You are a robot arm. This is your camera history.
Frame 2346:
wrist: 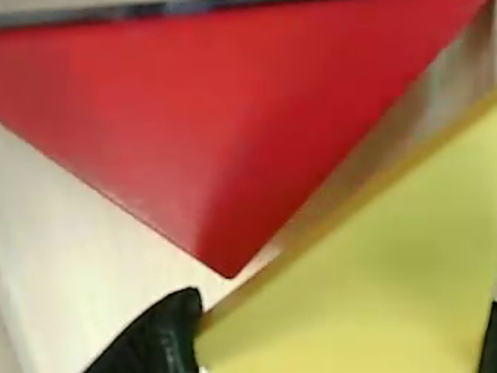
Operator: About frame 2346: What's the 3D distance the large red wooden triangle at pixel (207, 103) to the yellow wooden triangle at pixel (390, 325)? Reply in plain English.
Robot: Straight-line distance, the large red wooden triangle at pixel (207, 103) to the yellow wooden triangle at pixel (390, 325): 46 millimeters.
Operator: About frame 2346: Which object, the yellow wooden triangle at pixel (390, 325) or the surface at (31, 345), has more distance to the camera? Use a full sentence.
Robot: Seen from the camera, of the yellow wooden triangle at pixel (390, 325) and the surface at (31, 345) the further one is the surface at (31, 345).
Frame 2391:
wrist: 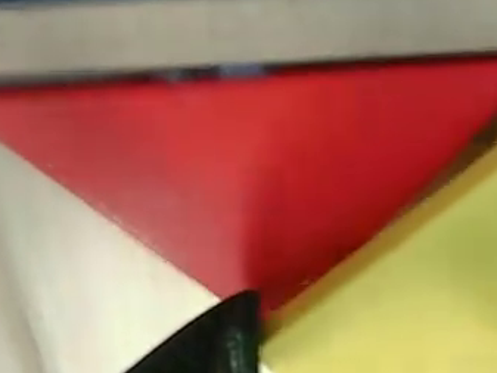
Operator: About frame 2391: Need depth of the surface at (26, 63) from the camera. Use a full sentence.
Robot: Looking through the camera, the surface at (26, 63) is about 113 millimeters away.
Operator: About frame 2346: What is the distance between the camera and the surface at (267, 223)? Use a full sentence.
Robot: The distance between the camera and the surface at (267, 223) comes out to 117 millimeters.
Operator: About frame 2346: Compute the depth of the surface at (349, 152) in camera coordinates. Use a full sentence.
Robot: Looking through the camera, the surface at (349, 152) is about 109 millimeters away.
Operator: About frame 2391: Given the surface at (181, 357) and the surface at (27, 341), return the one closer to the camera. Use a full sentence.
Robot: When the surface at (181, 357) and the surface at (27, 341) are compared by distance to the camera, the closer is the surface at (181, 357).
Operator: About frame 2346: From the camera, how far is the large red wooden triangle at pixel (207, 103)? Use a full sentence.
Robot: The camera sees the large red wooden triangle at pixel (207, 103) at a depth of 110 millimeters.
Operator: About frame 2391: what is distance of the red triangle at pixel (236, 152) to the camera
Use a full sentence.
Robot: The depth of the red triangle at pixel (236, 152) is 111 millimeters.
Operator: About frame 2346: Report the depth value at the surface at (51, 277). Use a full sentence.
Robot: The range from the camera to the surface at (51, 277) is 142 millimeters.
